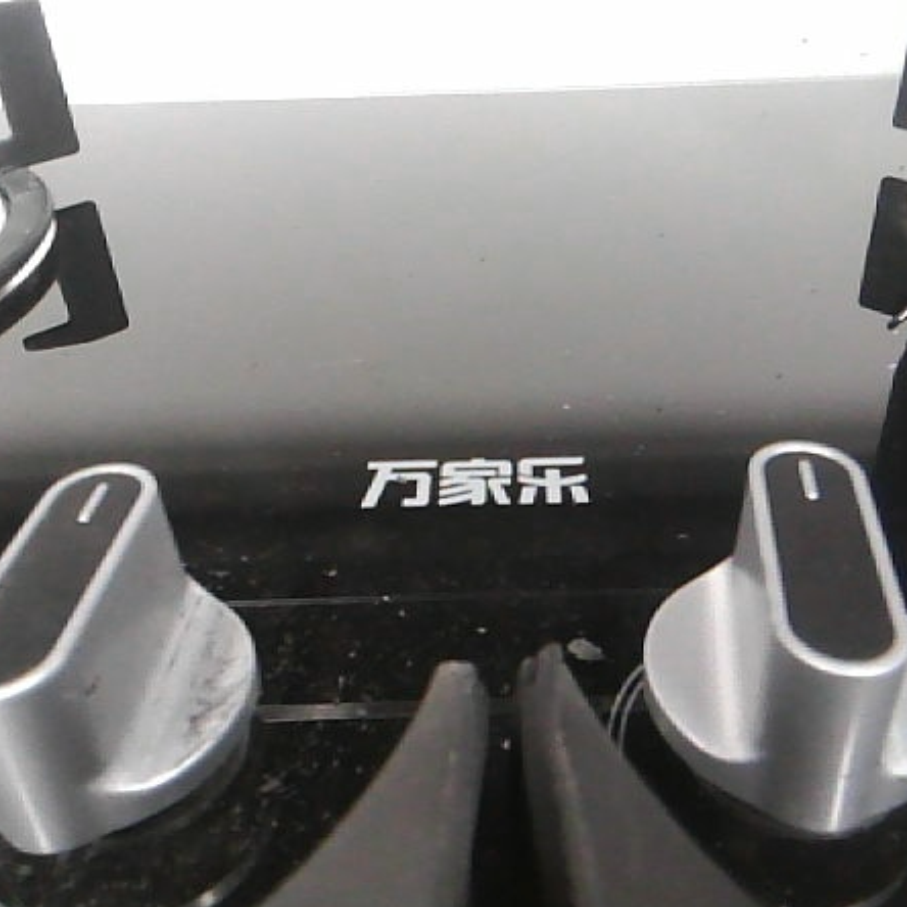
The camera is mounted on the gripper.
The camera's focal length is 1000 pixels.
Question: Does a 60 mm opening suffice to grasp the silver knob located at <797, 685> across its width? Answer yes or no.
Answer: yes

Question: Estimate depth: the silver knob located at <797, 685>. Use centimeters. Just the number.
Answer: 12.2

